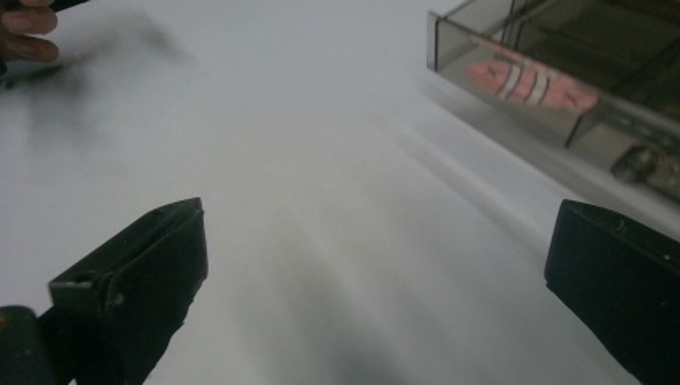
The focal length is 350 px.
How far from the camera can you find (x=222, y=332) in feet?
0.487

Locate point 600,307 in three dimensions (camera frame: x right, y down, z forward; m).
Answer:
(0.057, 0.025, 0.075)

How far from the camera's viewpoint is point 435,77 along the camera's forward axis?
23.1cm

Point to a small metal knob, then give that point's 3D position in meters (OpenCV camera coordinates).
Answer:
(645, 162), at (0.098, -0.009, 0.110)

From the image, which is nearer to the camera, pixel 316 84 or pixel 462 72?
pixel 462 72

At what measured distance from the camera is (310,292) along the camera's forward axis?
0.154m

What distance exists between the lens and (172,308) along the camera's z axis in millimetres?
72

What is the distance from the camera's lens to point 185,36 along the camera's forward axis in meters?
0.319

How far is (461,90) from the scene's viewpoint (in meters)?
0.220

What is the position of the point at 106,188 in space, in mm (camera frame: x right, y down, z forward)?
(-143, -2, 212)

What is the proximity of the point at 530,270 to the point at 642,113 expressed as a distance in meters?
0.071

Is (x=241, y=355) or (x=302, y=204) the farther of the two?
(x=302, y=204)

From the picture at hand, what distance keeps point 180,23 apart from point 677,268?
39.3 cm

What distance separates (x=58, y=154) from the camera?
0.786ft

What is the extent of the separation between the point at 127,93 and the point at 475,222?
0.895ft

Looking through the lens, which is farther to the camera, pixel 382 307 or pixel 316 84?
pixel 316 84

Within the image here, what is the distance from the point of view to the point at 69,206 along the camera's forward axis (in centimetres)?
20.8

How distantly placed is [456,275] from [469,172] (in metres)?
0.058
